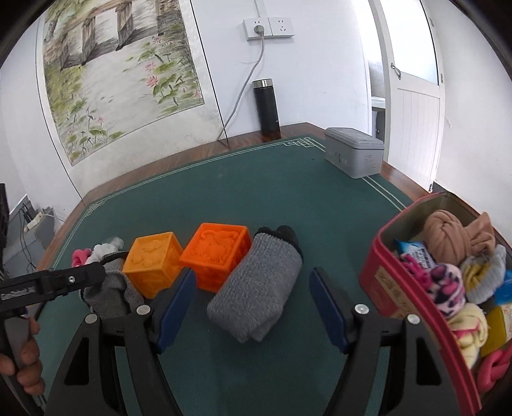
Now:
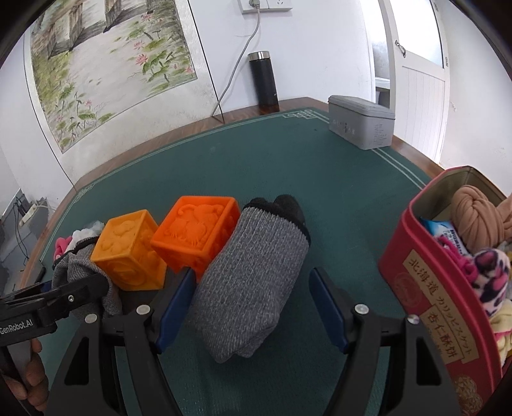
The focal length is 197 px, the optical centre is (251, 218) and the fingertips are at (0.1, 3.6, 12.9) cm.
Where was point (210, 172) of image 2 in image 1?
[220, 198]
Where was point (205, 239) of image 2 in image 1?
[225, 257]
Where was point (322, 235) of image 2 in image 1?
[313, 254]
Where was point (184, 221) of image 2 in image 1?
[206, 243]
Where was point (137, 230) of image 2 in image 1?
[166, 248]
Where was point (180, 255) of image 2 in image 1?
[205, 269]
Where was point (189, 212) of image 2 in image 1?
[210, 236]
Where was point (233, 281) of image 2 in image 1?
[252, 282]
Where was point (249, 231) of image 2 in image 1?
[262, 248]
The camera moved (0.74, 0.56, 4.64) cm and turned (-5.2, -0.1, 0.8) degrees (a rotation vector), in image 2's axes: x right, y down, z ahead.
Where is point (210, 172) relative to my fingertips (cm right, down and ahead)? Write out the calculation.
Match in image 1: (220, 198)
Lens distortion: small
With the camera's turn undone = (220, 198) rotated by (5.2, 0.1, -0.8) degrees = (220, 180)
Shift in x = 220 - 210 = 10 px
Pixels from centre = 220 - 251 = -31 px
Depth = (focal length · move right - pixels from centre · move ahead) / shift = (197 · 0.74 - (-31) · 4.64) / 10 = (145.78 - (-143.84)) / 10 = 289.62 / 10 = 29.0 cm
Right of the camera ≈ -6.3 cm
Down from the camera ≈ -7.0 cm
From the fingertips = (right, down, depth) - fingertips = (-6.3, -7.0, 29.0) - (0.1, 3.6, 12.9) = (-6.4, -10.6, 16.1) cm
Between the fingers? no
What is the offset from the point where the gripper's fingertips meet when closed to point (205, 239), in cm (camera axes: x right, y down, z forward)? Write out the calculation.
Match in image 1: (225, 257)
Lens distortion: small
With the camera's turn undone = (225, 257) rotated by (5.2, 0.1, -0.8) degrees = (226, 239)
Shift in x = 226 - 205 = 21 px
Pixels from centre = 226 - 251 = -25 px
Depth = (focal length · move right - pixels from centre · move ahead) / shift = (197 · 0.74 - (-25) · 4.64) / 21 = (145.78 - (-116)) / 21 = 261.78 / 21 = 12.5 cm
Right of the camera = (x - centre x) · depth / focal length = (205 - 251) · 12.5 / 197 = -2.9 cm
Down from the camera = (y - centre y) · depth / focal length = (239 - 218) · 12.5 / 197 = 1.3 cm
From the fingertips = (right, down, depth) - fingertips = (-2.9, 1.3, 12.5) - (0.1, 3.6, 12.9) = (-3.0, -2.3, -0.4) cm
Between the fingers? no
